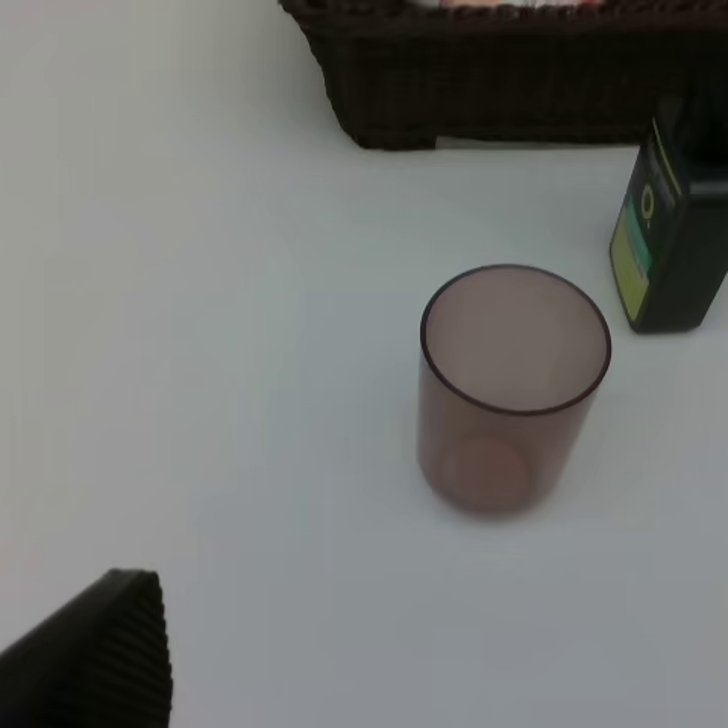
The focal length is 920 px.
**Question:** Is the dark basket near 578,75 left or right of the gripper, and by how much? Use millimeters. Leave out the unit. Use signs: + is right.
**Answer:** 74

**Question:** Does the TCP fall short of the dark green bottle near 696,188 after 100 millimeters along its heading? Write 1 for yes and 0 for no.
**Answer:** 1

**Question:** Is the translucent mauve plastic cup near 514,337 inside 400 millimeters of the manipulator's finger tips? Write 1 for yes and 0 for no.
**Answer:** 1

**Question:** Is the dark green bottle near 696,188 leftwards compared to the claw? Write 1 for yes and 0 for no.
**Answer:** 0

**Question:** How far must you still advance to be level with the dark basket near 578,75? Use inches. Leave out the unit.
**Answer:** 16.4

